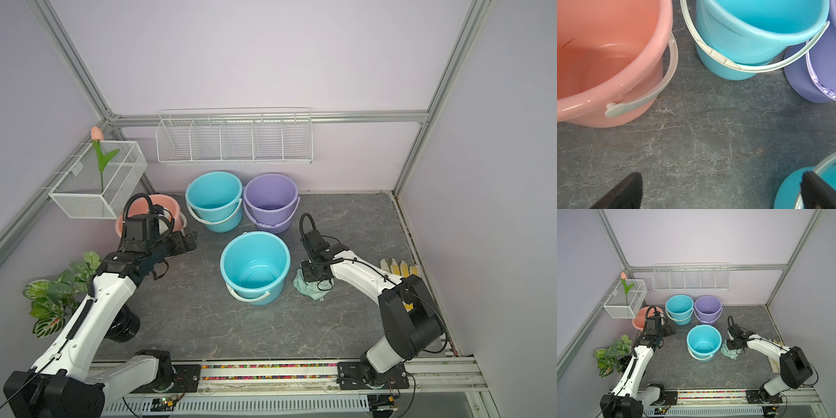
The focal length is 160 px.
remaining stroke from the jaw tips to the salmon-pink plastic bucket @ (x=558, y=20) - 199 millimetres.
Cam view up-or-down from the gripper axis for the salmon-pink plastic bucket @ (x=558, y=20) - Up.
